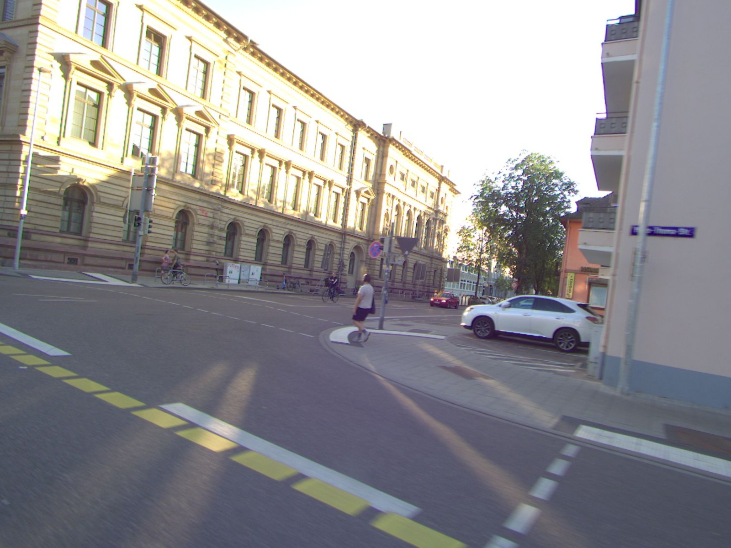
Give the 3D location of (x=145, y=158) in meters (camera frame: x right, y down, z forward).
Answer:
(-10.95, -5.55, 23.47)

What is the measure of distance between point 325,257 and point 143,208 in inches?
597

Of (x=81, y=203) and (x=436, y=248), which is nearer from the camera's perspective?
(x=81, y=203)

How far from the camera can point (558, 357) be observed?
41.9ft

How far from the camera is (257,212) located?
34.9m

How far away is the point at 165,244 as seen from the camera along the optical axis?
1109 inches

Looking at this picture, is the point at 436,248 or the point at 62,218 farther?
the point at 436,248

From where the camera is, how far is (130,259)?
2624cm

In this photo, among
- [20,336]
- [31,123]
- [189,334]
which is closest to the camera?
[20,336]

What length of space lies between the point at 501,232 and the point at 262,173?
21.1 meters

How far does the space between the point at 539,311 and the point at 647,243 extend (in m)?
6.62

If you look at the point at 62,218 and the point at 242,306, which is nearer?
the point at 242,306

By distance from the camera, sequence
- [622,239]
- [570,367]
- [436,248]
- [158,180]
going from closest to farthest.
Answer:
[622,239]
[570,367]
[158,180]
[436,248]

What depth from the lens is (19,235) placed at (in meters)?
20.8

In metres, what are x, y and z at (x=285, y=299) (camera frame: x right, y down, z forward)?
(-4.55, 1.44, 26.19)

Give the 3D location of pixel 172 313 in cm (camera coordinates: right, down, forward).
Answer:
(-547, 109, 1316)

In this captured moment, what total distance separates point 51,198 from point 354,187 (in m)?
27.0

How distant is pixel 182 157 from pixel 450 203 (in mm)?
46492

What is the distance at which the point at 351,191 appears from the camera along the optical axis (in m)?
45.1

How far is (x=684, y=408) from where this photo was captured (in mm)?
7417

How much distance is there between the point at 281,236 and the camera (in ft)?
123

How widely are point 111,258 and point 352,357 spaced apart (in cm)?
2090

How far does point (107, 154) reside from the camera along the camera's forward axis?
82.3 ft
